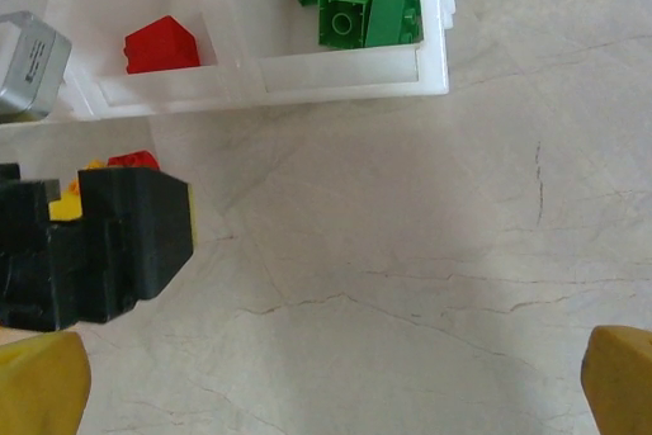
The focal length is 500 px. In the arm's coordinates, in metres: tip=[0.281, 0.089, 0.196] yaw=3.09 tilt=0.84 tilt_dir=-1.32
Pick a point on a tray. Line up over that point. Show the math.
Tray: at (358, 79)
Where the gripper would land: (445, 346)
Error right in the picture ≈ -0.032 m
Error up in the picture ≈ 0.142 m
Picture right, in the arm's axes = (cos(yaw), sin(yaw)) = (cos(3.09), sin(3.09)) = (-0.999, 0.052)
Picture up, in the arm's axes = (-sin(yaw), cos(yaw)) = (-0.052, -0.999)
Move = error right × picture right + error up × picture up = -0.032 × (-0.999, 0.052) + 0.142 × (-0.052, -0.999) = (0.025, -0.144) m
New position = tip + move = (0.281, 0.089) + (0.025, -0.144) = (0.306, -0.055) m
Distance to move = √(0.025² + (-0.144)²) = 0.146 m
Lined up to begin with (within 0.02 m)? 0.146 ≥ 0.02, so no
